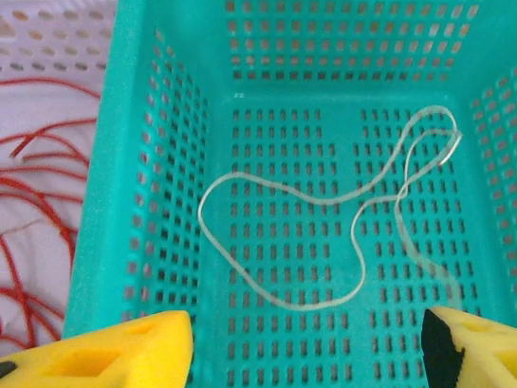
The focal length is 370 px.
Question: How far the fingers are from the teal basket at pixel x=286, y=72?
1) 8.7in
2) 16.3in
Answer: 1) 8.7in

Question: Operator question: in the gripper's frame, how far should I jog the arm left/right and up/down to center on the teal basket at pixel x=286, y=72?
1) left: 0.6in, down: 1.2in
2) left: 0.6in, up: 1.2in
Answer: 2) left: 0.6in, up: 1.2in

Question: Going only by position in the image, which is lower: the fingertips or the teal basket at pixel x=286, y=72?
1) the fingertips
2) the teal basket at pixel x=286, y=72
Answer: 1) the fingertips

